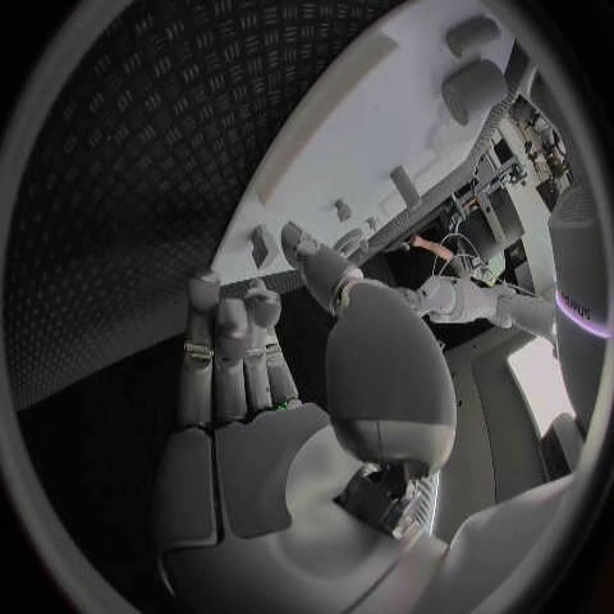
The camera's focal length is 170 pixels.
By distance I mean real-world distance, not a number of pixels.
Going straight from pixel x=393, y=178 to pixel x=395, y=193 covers 101 millimetres.
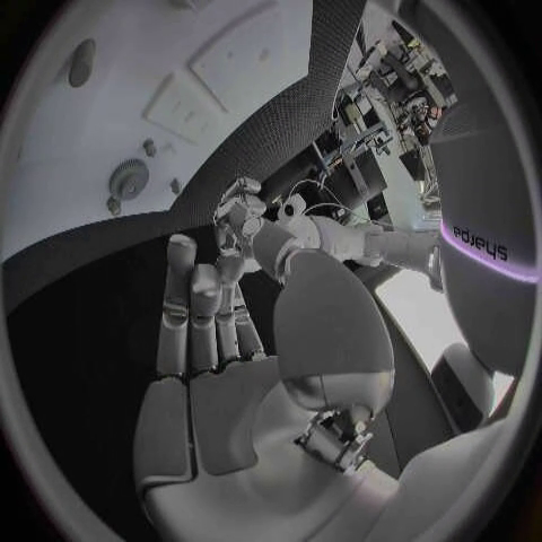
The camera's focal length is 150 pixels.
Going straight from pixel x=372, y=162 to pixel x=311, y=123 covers 1025 millimetres.
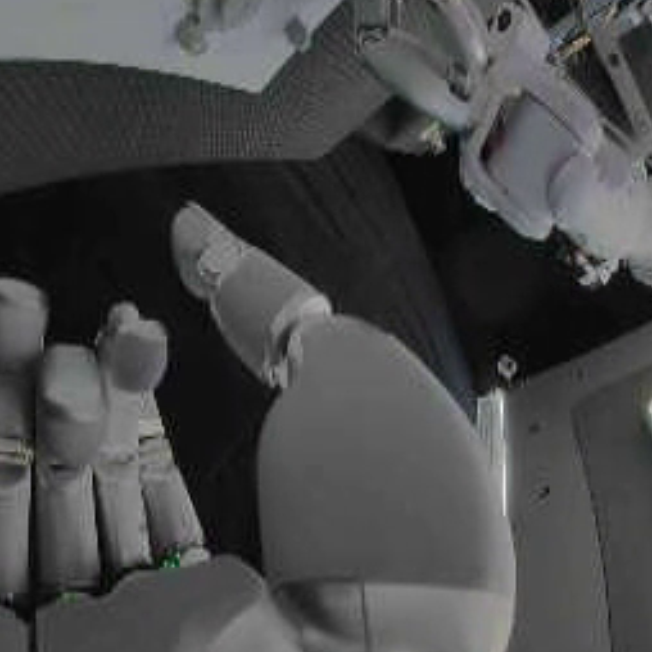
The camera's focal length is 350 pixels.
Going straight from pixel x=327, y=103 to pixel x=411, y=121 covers 1116 millimetres.
